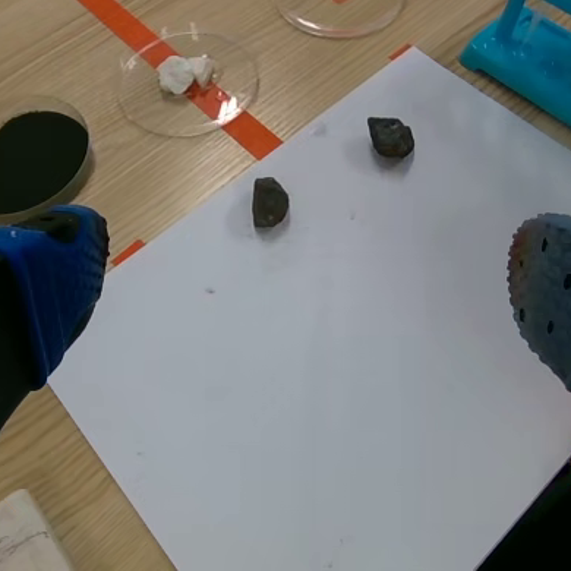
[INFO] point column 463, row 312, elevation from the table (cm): 0
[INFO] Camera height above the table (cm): 27
